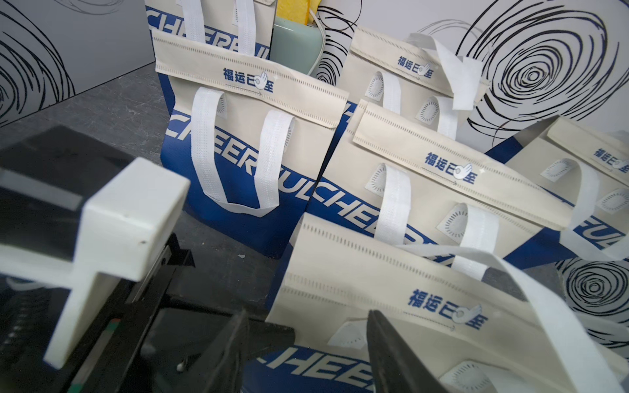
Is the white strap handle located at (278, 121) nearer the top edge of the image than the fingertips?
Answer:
yes
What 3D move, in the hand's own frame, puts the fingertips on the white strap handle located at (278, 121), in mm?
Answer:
left by 29 / up by 54 / forward by 149
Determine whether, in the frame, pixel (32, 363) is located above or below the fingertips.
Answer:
below
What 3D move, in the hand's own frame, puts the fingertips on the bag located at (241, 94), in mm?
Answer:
left by 73 / up by 73 / forward by 190
